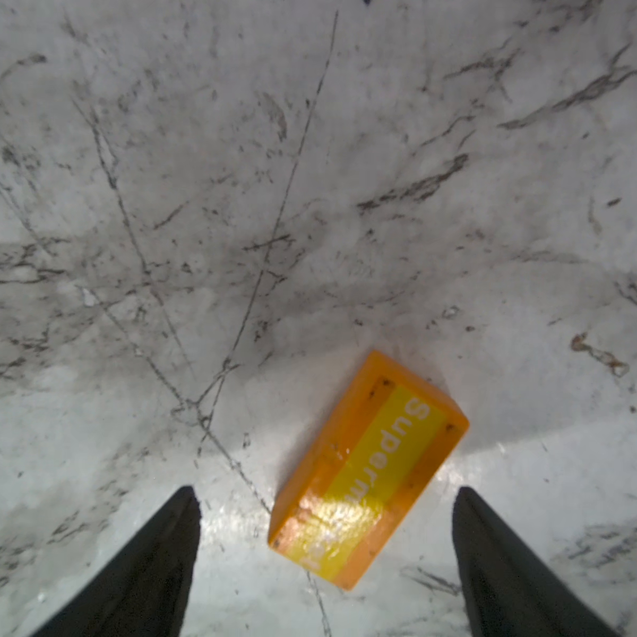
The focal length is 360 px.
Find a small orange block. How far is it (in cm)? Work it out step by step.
Position in the image: (393, 430)
Endpoints: (304, 567), (424, 382)
Span in the image = sqrt((424 - 304)^2 + (567 - 382)^2) = 221 px
Physical span ≈ 5.9 cm
Distance = focal length * physical span / span in the image = 360 * 5.9 / 221 = 9.6 cm
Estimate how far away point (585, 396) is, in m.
0.104
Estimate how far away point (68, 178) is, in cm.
9.4
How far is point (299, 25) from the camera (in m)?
0.087
